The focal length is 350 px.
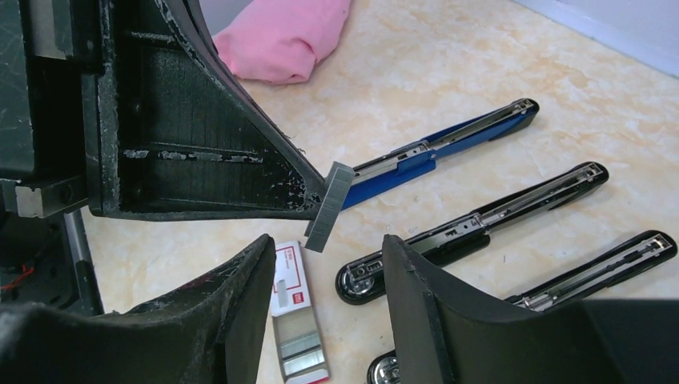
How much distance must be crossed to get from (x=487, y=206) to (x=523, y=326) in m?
0.32

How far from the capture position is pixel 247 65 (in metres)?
0.48

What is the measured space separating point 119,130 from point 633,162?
469 mm

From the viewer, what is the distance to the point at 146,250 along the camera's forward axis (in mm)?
388

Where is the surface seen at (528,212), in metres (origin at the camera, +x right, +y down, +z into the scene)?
(0.180, 0.017, 0.329)

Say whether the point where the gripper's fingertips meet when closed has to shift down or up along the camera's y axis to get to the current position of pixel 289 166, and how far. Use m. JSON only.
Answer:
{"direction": "up", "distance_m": 0.031}

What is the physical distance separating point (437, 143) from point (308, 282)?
0.21 metres

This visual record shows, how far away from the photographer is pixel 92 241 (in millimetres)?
403

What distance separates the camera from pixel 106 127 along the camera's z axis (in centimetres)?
10.9

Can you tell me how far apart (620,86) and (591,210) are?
201mm

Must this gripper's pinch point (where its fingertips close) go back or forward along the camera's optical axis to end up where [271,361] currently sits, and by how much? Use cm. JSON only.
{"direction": "forward", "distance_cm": 16.0}

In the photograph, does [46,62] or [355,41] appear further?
[355,41]

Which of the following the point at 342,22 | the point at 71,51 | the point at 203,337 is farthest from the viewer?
the point at 342,22

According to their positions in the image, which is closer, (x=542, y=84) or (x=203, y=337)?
(x=203, y=337)

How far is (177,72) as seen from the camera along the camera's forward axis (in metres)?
0.12

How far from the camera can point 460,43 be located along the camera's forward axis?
1.683 feet

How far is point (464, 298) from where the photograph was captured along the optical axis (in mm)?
81

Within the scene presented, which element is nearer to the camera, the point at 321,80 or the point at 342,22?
the point at 321,80

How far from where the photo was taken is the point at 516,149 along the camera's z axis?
0.40 m

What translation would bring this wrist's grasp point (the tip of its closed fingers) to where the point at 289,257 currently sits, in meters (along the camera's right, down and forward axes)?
(-0.046, 0.042, 0.196)

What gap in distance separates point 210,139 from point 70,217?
0.40 m

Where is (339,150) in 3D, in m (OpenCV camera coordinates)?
(0.000, -0.055, 0.431)

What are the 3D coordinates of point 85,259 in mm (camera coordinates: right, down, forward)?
(-289, 74, 389)

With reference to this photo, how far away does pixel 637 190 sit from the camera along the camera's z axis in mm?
353

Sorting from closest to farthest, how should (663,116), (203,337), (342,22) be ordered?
(203,337) < (663,116) < (342,22)

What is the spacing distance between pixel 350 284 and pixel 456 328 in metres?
0.27

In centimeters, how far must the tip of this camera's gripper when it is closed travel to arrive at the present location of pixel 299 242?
21.0
